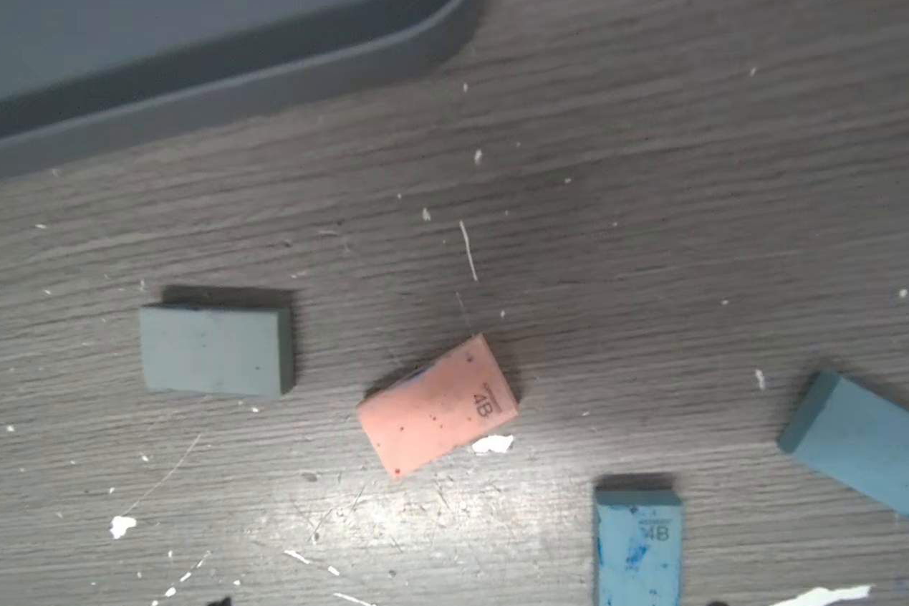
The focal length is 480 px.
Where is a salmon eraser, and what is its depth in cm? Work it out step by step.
Location: (453, 399)
Edges: (373, 446), (501, 373)
Apparent size = sqrt((501 - 373)^2 + (446 - 373)^2) = 147 px
Physical size ≈ 4.4 cm
Distance = focal length * physical size / apparent size = 480 * 4.4 / 147 = 14.4 cm
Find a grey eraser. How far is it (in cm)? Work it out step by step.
Location: (210, 352)
Edges: (141, 348), (292, 353)
Apparent size = sqrt((292 - 141)^2 + (353 - 348)^2) = 151 px
Physical size ≈ 4.8 cm
Distance = focal length * physical size / apparent size = 480 * 4.8 / 151 = 15.3 cm
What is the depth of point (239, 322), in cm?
14.5
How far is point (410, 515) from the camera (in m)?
0.161
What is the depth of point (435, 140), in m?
0.138
